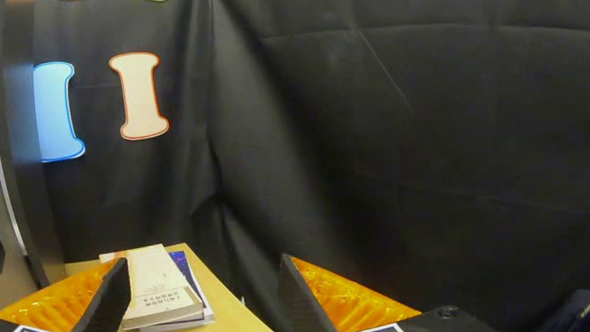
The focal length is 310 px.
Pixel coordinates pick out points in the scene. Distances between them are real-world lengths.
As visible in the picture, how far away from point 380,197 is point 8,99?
724mm

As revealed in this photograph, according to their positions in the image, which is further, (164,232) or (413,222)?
(164,232)

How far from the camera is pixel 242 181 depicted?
3.134 feet

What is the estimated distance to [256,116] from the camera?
0.91 meters

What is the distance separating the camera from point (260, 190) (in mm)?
925

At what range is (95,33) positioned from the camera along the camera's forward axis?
69.0cm

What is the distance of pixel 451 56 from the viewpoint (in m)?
0.52

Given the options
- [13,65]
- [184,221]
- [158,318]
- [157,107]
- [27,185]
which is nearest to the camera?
[13,65]

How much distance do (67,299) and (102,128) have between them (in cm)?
84.0

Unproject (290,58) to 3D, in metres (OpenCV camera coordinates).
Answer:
(0.001, -0.324, 0.776)

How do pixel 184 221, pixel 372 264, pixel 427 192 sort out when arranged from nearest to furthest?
pixel 427 192 < pixel 372 264 < pixel 184 221

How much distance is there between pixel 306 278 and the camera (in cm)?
13.0

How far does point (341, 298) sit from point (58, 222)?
34.69 inches

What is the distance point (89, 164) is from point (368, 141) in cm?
75.9

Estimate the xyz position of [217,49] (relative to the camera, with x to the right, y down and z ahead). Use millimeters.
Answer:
(-251, -456, 948)

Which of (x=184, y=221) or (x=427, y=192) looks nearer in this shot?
(x=427, y=192)

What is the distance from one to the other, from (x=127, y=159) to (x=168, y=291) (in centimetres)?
50.8

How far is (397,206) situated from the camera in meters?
0.67

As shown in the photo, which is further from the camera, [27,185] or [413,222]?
[413,222]

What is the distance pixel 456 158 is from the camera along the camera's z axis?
0.56 m

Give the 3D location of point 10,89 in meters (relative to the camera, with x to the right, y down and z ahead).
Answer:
(-0.338, -0.101, 0.237)

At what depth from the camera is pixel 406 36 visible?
569mm

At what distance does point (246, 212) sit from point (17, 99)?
78.3cm
